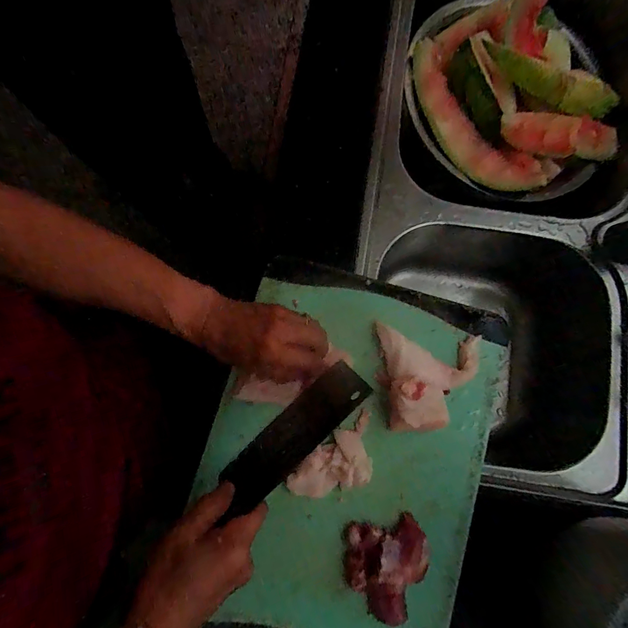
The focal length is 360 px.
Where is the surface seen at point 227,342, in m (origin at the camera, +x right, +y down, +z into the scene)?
(-0.083, 0.027, 0.343)

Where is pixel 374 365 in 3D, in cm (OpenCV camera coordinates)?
(7.0, 6.0, 42.1)

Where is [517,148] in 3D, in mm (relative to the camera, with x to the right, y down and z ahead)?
(312, -254, 554)

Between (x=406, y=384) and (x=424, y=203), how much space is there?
259 mm

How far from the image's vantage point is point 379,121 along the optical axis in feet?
1.677

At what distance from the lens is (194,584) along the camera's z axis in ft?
0.901

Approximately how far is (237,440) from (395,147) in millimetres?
439

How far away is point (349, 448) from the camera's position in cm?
40.0

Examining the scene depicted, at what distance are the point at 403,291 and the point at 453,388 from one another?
125 mm

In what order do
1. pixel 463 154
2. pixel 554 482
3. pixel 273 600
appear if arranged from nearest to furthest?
pixel 273 600 < pixel 554 482 < pixel 463 154

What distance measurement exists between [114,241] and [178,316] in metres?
0.086

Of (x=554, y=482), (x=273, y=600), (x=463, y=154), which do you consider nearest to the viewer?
(x=273, y=600)

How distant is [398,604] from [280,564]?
0.125 metres

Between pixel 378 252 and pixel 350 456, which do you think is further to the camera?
pixel 378 252

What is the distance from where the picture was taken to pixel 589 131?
0.563m

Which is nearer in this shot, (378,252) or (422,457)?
(422,457)

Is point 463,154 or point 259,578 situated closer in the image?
point 259,578

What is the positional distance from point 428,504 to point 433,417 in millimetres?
105

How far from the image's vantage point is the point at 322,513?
400mm

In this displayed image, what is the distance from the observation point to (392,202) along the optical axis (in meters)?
0.509

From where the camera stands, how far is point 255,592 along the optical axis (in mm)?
376

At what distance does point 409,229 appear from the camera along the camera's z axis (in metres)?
0.497

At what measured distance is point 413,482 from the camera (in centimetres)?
40.2
